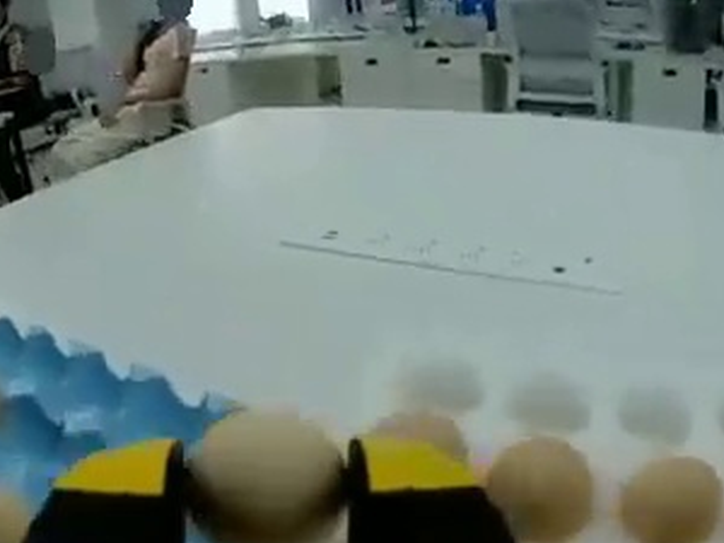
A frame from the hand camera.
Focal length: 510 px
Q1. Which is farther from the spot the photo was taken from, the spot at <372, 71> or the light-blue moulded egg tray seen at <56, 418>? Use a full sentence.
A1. Of the spot at <372, 71> and the light-blue moulded egg tray seen at <56, 418>, the camera is farther from the spot at <372, 71>.

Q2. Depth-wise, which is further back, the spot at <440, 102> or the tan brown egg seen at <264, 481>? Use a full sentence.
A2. Looking at the spot at <440, 102> and the tan brown egg seen at <264, 481>, the one further back is the spot at <440, 102>.

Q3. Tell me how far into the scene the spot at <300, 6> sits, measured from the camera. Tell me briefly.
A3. The spot at <300, 6> sits 5.997 m from the camera.

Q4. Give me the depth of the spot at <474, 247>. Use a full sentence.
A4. The image puts the spot at <474, 247> at a depth of 0.419 m.

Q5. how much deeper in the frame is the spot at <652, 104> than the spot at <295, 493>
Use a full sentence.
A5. The front-to-back separation from the spot at <295, 493> back to the spot at <652, 104> is 1.940 m.

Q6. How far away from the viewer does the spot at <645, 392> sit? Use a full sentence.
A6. In this image, the depth of the spot at <645, 392> is roughly 0.212 m.

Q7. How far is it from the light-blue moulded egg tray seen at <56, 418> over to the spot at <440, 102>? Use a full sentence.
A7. The direct distance between the light-blue moulded egg tray seen at <56, 418> and the spot at <440, 102> works out to 2.457 m.

